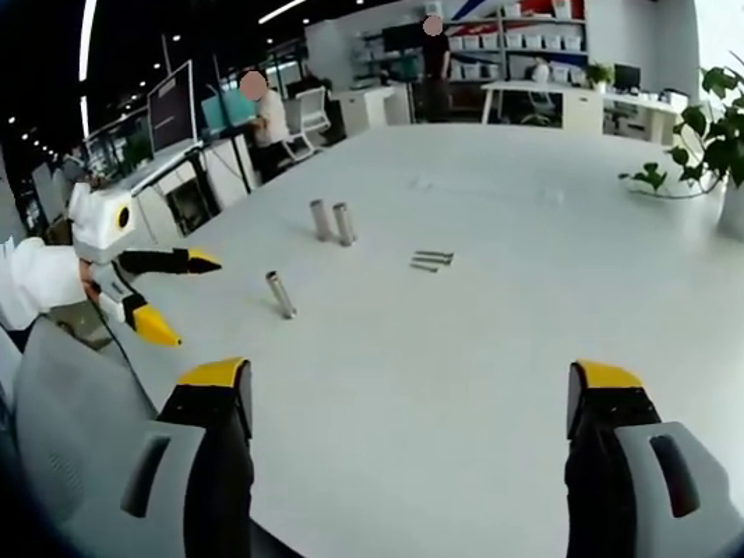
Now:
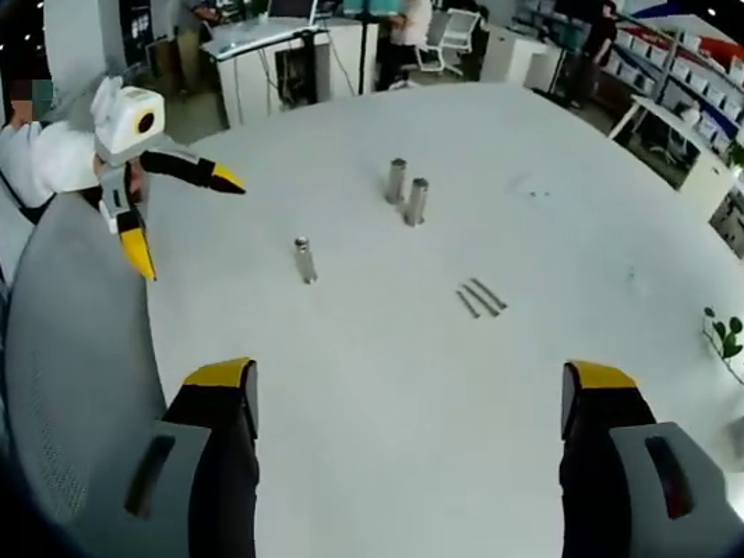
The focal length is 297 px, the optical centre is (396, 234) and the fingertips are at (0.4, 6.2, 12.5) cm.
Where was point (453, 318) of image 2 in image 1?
[415, 281]
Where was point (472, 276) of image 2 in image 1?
[417, 250]
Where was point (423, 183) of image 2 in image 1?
[341, 205]
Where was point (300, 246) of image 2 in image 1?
[272, 277]
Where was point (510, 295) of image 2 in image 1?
[452, 248]
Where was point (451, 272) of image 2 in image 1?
[399, 255]
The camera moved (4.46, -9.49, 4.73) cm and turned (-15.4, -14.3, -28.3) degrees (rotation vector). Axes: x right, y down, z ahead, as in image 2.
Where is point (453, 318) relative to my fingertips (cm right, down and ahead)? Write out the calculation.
Same point in image 1: (415, 281)
Lens distortion: small
Corrected for the turn = (415, 281) rotated by (15.4, 14.3, 28.3) degrees = (483, 226)
Shift in y = 226 - 318 = -92 px
Pixels from centre = 226 - 234 = -8 px
Depth = (focal length · move down - pixels from centre · move ahead) / shift = (297 · (-9.49) - (-8) · 4.73) / (-92) = (-2818.53 - (-37.84)) / (-92) = -2780.69 / (-92) = 30.2 cm
Right of the camera ≈ 6.1 cm
Down from the camera ≈ 9.0 cm
Offset = (right, down, depth) - fingertips = (6.1, 9.0, 30.2) - (0.4, 6.2, 12.5) = (5.7, 2.8, 17.7) cm
Between the fingers? no
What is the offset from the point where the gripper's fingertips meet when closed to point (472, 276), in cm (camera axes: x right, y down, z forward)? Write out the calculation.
Same point in image 1: (417, 250)
Lens distortion: small
Corrected for the turn = (417, 250) rotated by (15.4, 14.3, 28.3) degrees = (502, 199)
Shift in y = 199 - 276 = -77 px
Pixels from centre = 199 - 234 = -35 px
Depth = (focal length · move down - pixels from centre · move ahead) / shift = (297 · (-9.49) - (-35) · 4.73) / (-77) = (-2818.53 - (-165.55)) / (-77) = -2652.98 / (-77) = 34.5 cm
Right of the camera ≈ 9.1 cm
Down from the camera ≈ 5.1 cm
Offset = (right, down, depth) - fingertips = (9.1, 5.1, 34.5) - (0.4, 6.2, 12.5) = (8.7, -1.1, 22.0) cm
Between the fingers? no
